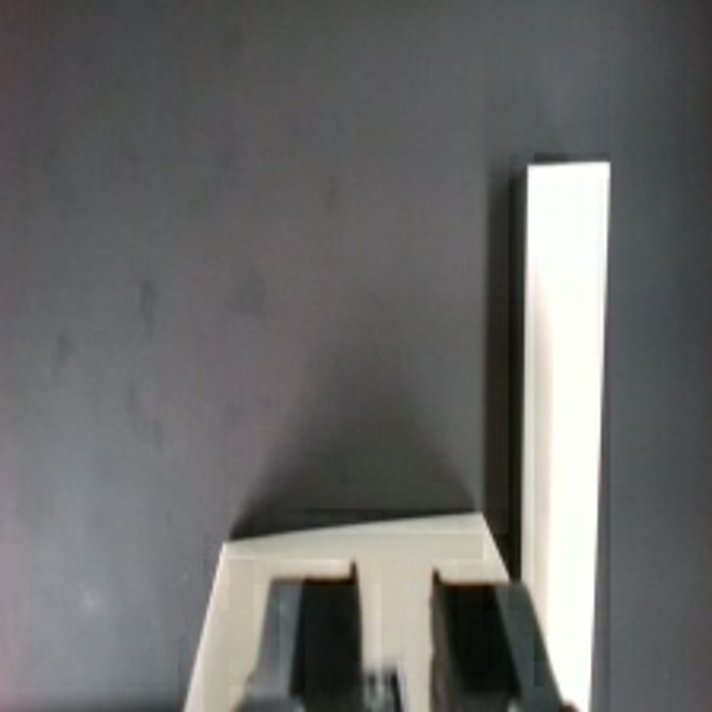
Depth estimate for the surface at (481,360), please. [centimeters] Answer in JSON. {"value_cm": 23.3}
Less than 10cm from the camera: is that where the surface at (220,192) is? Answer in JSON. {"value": false}
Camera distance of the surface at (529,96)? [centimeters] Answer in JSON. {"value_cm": 22.1}
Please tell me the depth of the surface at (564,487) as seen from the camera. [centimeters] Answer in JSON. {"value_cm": 21.2}
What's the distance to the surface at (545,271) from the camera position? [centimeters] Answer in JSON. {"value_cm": 21.0}
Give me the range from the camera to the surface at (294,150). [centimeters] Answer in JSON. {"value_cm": 21.5}
